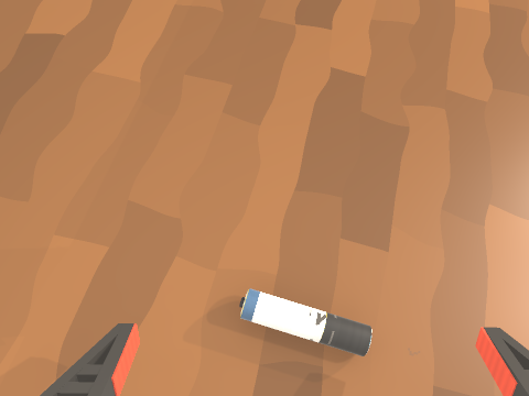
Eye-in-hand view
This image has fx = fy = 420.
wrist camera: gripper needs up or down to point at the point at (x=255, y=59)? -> up
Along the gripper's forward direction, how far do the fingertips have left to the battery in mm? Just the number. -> 16
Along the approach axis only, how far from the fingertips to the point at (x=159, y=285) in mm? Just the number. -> 30
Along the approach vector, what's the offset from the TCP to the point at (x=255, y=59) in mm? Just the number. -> 123
